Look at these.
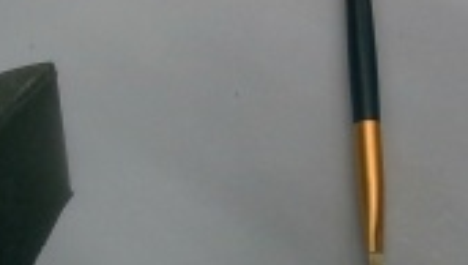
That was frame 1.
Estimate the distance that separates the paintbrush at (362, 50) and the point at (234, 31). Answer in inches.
1.5 inches
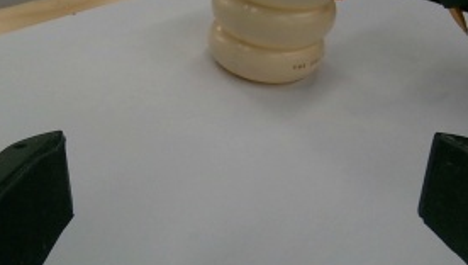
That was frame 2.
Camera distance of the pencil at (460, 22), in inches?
12.4 inches
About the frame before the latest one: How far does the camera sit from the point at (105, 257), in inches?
6.2 inches
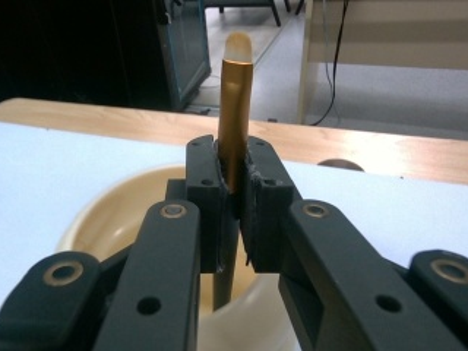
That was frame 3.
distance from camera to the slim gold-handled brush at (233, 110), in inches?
3.7 inches
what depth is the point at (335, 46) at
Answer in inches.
51.1 inches
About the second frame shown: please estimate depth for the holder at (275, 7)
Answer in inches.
10.6 inches
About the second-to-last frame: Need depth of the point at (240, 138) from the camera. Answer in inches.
10.2 inches
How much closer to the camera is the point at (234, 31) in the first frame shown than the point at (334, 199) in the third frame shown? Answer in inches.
3.5 inches
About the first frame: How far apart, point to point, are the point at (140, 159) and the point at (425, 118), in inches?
3.2 inches
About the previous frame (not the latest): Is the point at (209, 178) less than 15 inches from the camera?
yes
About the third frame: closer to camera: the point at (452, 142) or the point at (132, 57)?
the point at (452, 142)
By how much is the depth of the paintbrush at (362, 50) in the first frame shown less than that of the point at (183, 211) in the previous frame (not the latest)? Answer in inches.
1.3 inches
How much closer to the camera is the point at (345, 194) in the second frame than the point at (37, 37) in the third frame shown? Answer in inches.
37.2 inches
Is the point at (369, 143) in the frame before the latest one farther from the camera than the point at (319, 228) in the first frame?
yes
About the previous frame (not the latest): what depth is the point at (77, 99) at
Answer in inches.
10.6 inches
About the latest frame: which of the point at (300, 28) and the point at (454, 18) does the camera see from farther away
the point at (300, 28)
